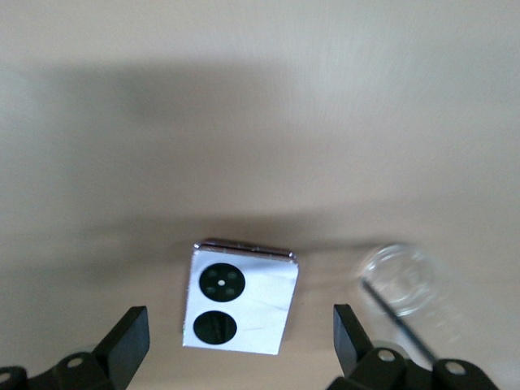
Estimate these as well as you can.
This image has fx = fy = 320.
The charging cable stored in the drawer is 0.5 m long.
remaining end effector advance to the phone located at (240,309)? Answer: 0.07m along the approach axis.
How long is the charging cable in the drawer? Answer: The charging cable in the drawer is 0.5 m long.
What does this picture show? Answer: It shows a white object with two black circles, which looks like a folded phone, and a clear container with a dark thin stick, both on a pale surface in front of black gripper fingers.
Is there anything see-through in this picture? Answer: Yes, there is a clear, round, glass-like object on the right side.
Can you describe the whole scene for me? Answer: A plain beige-grey surface with soft shadows fills most of the view. Near the bottom lies a shiny white object with two black circles, resembling a folded flip phone, and to its right is a blurry clear container with a dark thin stick. Two black gripper fingers reach in from the bottom corners.
